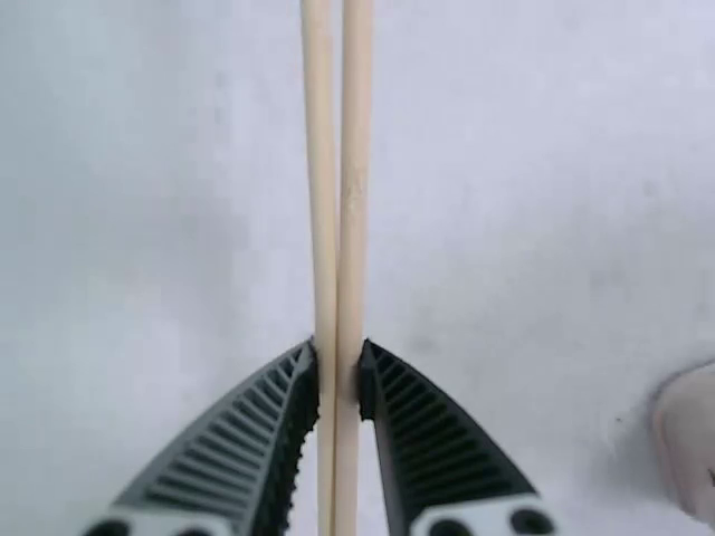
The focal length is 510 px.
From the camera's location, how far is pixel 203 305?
0.744ft

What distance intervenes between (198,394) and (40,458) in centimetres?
8.5

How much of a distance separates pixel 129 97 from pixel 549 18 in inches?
6.44

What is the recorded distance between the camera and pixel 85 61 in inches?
7.89

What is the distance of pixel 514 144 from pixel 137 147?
15.2 centimetres

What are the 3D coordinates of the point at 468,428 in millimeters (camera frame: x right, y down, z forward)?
(23, 32, 99)

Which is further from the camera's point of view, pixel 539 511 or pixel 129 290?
pixel 129 290

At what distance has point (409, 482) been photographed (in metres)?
0.09

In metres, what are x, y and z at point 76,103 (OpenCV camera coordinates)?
(-0.110, -0.064, 0.205)

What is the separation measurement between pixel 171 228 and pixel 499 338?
0.15 m

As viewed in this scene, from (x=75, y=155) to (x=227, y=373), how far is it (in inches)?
4.45

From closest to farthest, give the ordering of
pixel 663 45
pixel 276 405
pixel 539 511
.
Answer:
pixel 539 511, pixel 276 405, pixel 663 45

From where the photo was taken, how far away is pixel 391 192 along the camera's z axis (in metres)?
0.21

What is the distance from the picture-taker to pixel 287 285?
0.22m

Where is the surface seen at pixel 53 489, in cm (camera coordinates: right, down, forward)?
(-14.3, 11.0, 24.6)

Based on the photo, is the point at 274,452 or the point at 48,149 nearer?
the point at 274,452

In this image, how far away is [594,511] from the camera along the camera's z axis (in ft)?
0.77

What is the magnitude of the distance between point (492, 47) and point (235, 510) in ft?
0.58

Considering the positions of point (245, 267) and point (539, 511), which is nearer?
point (539, 511)

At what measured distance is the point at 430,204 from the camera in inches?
8.17

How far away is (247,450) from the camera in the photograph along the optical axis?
94mm

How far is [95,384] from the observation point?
0.779 feet

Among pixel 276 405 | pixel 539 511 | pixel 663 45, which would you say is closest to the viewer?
pixel 539 511
